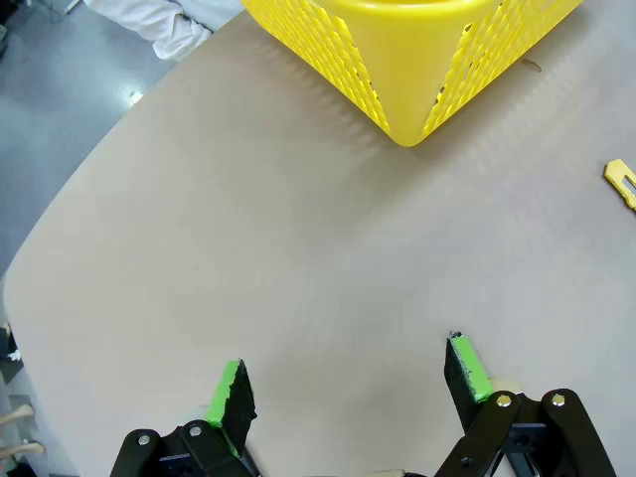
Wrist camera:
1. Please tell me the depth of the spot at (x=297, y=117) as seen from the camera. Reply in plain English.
That's 27.5 cm.
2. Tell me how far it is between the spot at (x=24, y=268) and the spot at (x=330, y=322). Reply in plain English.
The distance is about 37.0 cm.
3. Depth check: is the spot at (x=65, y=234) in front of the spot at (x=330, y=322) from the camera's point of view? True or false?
false
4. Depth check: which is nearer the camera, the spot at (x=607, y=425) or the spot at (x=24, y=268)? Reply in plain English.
It looks like the spot at (x=607, y=425) is nearer.
